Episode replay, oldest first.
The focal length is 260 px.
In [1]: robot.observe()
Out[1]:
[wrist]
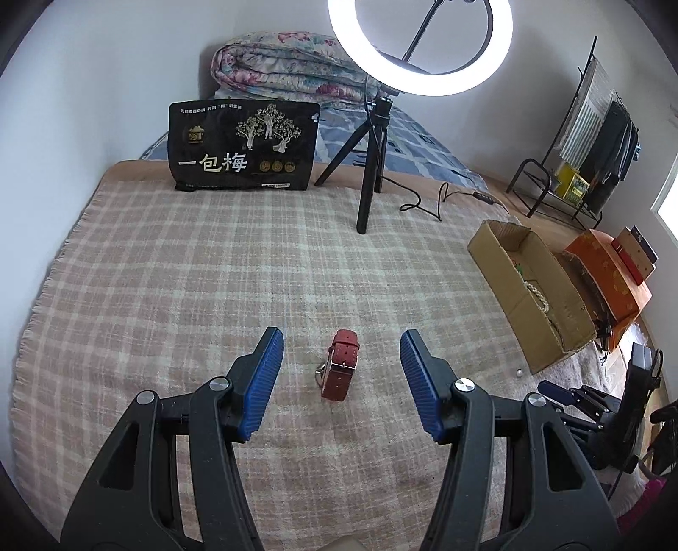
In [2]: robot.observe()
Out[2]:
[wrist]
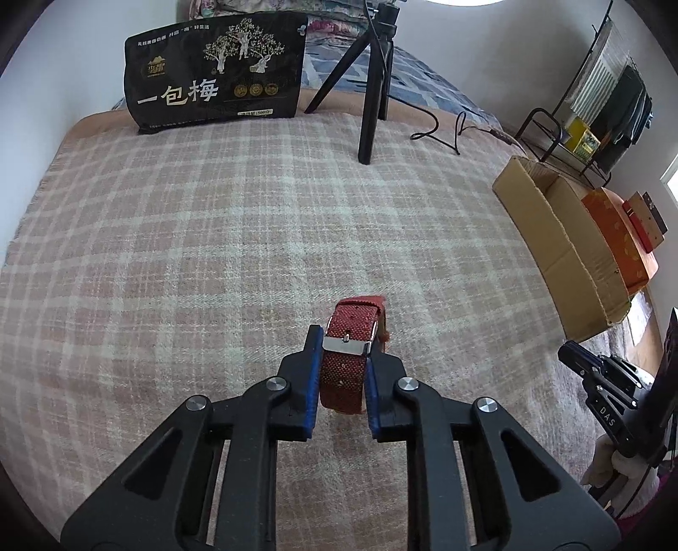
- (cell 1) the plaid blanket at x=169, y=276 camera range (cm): 25.4
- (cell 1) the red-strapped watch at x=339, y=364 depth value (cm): 19.0
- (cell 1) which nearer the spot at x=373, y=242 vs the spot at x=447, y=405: spot at x=447, y=405
